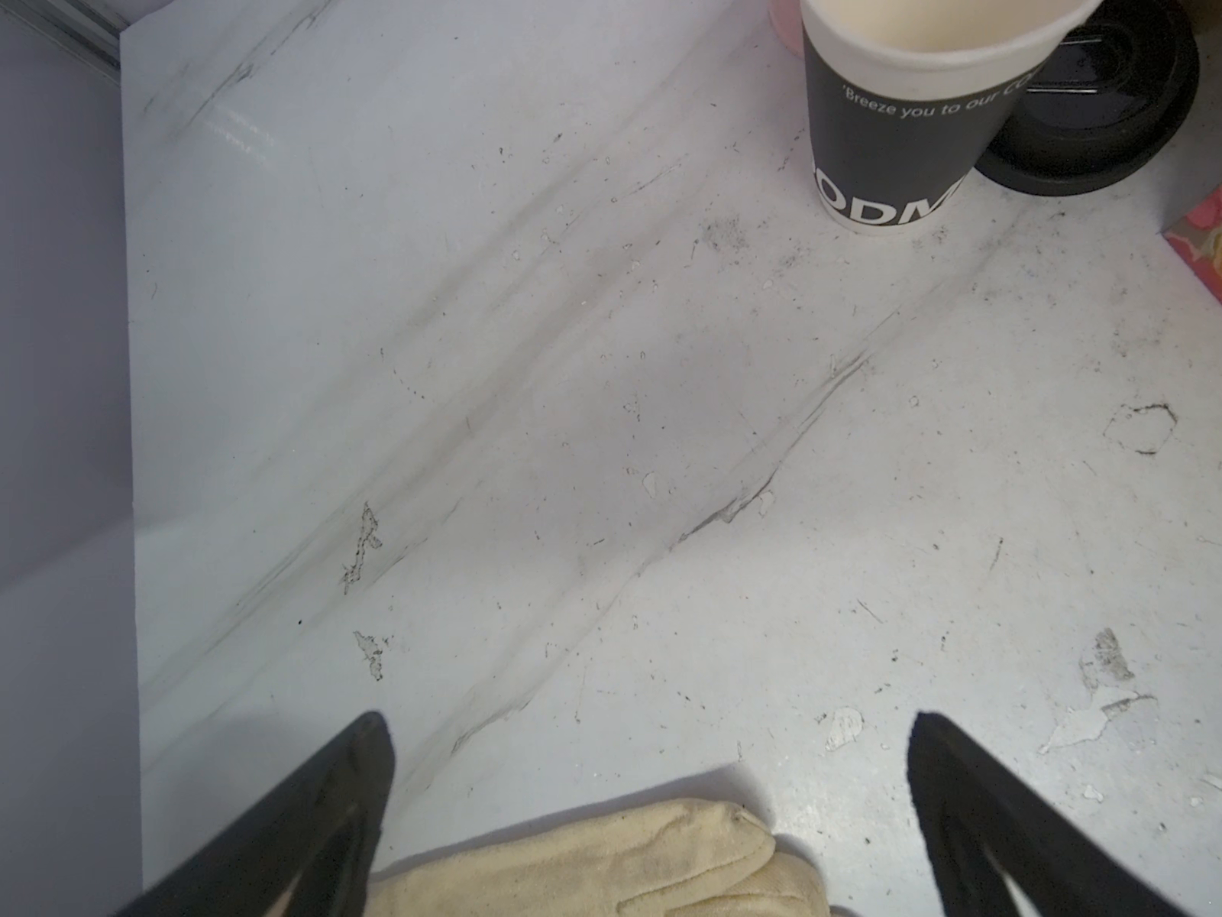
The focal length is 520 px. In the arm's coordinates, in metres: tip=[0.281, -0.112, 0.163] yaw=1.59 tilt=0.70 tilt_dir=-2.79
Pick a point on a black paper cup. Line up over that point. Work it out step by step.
Black paper cup: at (906, 112)
Spot straight below the gripper: (736, 633)
Gap right in the picture ≈ 0.068 m
Gap up in the picture ≈ 0.155 m
Picture right, in the arm's axes = (cos(yaw), sin(yaw)) = (cos(1.59), sin(1.59)) = (-0.019, 1.000)
Picture up, in the arm's axes = (-sin(yaw), cos(yaw)) = (-1.000, -0.019)
Move = gap right × picture right + gap up × picture up = 0.068 × (-0.019, 1.000) + 0.155 × (-1.000, -0.019) = (-0.156, 0.065) m
New position = tip + move = (0.281, -0.112) + (-0.156, 0.065) = (0.125, -0.047) m
Length of the move = √((-0.156)² + 0.065²) = 0.169 m
Already lined up (within 0.02 m)? 0.169 ≥ 0.02, so no
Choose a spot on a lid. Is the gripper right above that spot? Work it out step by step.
Lid: at (1104, 103)
Spot straight below the gripper: (736, 633)
Gap right in the picture ≈ 0.160 m
Gap up in the picture ≈ 0.200 m
Picture right, in the arm's axes = (cos(yaw), sin(yaw)) = (cos(1.59), sin(1.59)) = (-0.019, 1.000)
Picture up, in the arm's axes = (-sin(yaw), cos(yaw)) = (-1.000, -0.019)
Move = gap right × picture right + gap up × picture up = 0.160 × (-0.019, 1.000) + 0.200 × (-1.000, -0.019) = (-0.203, 0.156) m
New position = tip + move = (0.281, -0.112) + (-0.203, 0.156) = (0.078, 0.044) m
Length of the move = √((-0.203)² + 0.156²) = 0.256 m
Lined up (within 0.02 m)? 0.256 ≥ 0.02, so no
